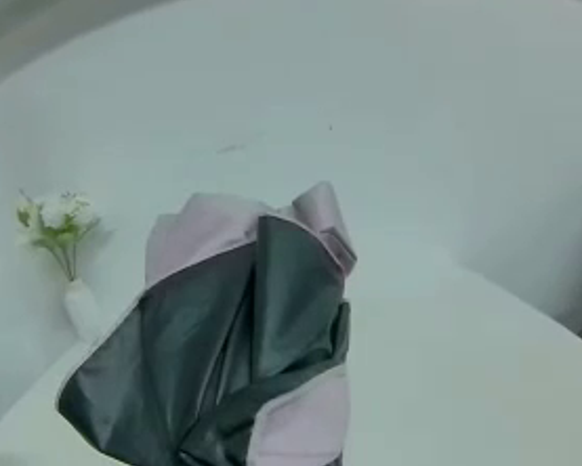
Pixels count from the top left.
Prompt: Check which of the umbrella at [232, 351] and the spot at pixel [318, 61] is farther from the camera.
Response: Looks like the spot at pixel [318, 61].

